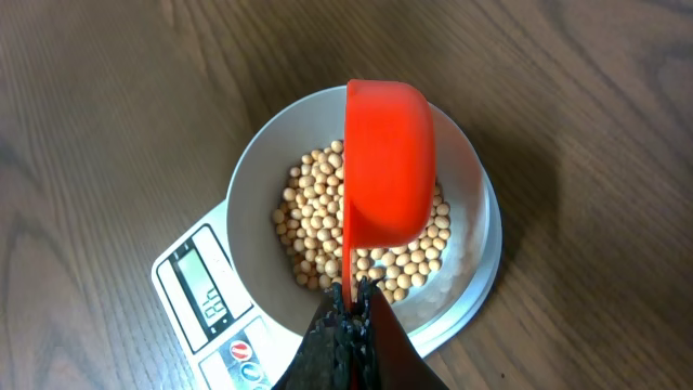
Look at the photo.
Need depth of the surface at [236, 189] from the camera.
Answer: Approximately 0.174 m.
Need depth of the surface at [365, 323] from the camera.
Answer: Approximately 0.077 m.
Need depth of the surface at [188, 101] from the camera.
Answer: Approximately 0.302 m.
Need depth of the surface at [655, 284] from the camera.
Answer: Approximately 0.192 m.
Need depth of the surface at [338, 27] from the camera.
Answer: Approximately 0.285 m.
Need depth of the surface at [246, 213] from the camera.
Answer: Approximately 0.178 m.
